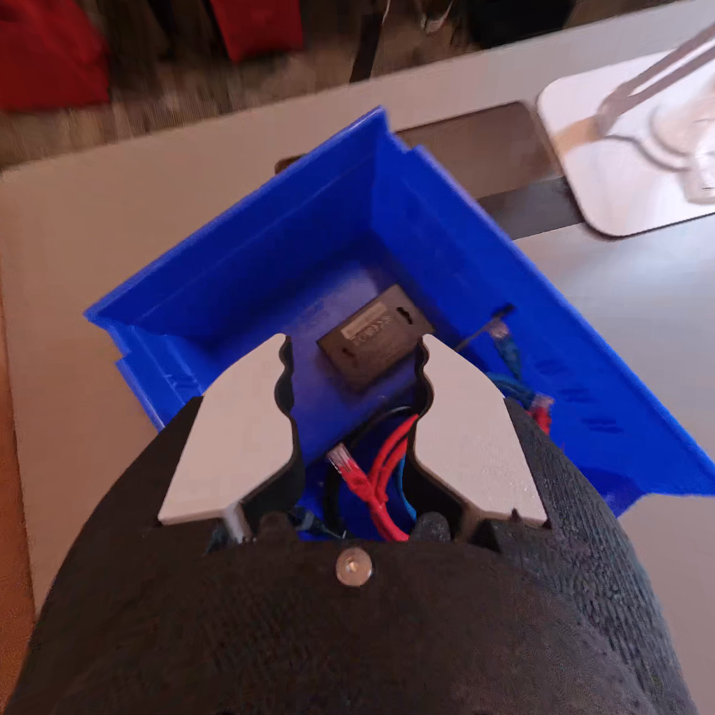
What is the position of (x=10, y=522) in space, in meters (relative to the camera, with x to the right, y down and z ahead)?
(-0.276, 0.131, 0.239)

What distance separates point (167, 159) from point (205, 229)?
0.20 metres

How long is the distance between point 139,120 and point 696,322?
171.0cm

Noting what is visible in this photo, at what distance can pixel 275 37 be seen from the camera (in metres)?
1.15

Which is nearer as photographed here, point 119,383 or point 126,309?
point 126,309

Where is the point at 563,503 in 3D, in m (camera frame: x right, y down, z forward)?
(0.043, 0.031, 0.064)

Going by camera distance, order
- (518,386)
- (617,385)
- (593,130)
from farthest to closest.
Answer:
(593,130)
(518,386)
(617,385)

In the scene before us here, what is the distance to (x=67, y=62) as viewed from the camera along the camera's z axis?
105.7 cm

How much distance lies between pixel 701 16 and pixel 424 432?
0.54 m

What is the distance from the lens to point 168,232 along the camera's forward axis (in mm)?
285

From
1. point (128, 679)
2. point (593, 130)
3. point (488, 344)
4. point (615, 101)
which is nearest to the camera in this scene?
point (128, 679)

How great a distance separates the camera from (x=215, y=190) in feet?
0.95

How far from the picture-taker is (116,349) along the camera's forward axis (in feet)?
0.88

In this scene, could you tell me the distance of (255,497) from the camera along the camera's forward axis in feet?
0.21

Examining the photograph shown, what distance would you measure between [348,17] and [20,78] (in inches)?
48.55

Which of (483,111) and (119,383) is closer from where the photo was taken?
(119,383)

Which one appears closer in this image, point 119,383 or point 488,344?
point 488,344

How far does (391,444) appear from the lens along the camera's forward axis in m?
0.20

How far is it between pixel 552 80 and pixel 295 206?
12.07 inches

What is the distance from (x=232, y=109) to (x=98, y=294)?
1297mm

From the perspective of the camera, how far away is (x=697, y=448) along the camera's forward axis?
6.01 inches

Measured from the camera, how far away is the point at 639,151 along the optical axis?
284 mm

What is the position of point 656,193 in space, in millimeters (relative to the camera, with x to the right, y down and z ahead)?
(271, -148, 278)
